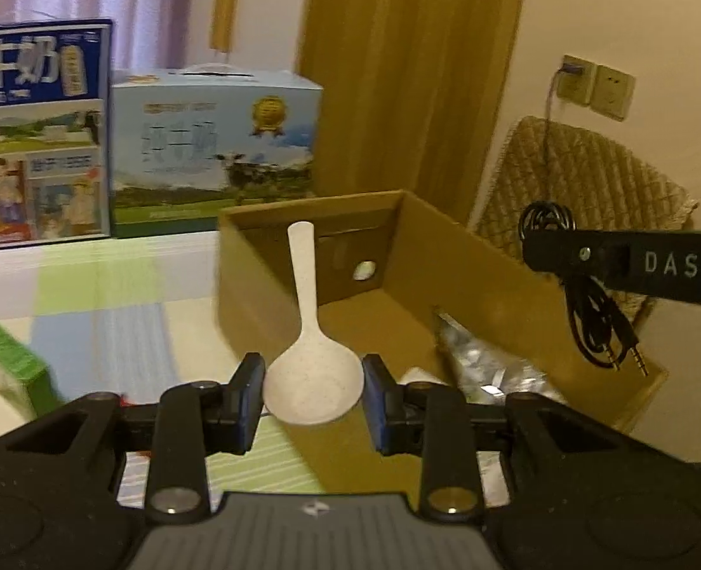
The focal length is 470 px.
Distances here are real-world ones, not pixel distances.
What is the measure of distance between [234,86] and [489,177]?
0.69 m

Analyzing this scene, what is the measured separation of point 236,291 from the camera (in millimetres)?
394

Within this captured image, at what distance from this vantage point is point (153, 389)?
0.38 metres

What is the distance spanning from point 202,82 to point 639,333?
2.795 ft

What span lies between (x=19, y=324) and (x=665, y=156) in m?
0.98

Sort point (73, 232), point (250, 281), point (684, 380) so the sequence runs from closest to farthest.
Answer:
point (250, 281) < point (73, 232) < point (684, 380)

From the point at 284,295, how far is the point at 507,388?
214mm

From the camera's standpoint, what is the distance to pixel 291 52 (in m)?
0.71

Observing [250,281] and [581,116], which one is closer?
[250,281]

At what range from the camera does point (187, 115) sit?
52.2cm

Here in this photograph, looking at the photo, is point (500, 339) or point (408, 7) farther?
point (408, 7)

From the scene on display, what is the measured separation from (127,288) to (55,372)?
0.476 ft

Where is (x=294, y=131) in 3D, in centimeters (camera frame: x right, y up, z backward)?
(-7.3, 20.3, -60.4)

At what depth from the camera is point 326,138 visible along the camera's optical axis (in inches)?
31.43

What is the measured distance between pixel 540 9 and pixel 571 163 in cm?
35.1

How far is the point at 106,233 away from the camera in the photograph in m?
0.55

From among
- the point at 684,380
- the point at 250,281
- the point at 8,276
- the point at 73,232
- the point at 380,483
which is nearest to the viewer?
the point at 380,483

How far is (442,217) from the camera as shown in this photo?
470 millimetres

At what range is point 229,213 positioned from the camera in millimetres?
401

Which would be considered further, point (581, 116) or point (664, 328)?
point (581, 116)

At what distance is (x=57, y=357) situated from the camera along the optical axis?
1.239 feet

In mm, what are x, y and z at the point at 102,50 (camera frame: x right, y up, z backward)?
(-274, 258, -428)

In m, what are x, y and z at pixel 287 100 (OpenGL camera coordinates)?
(-0.079, 0.238, -0.575)
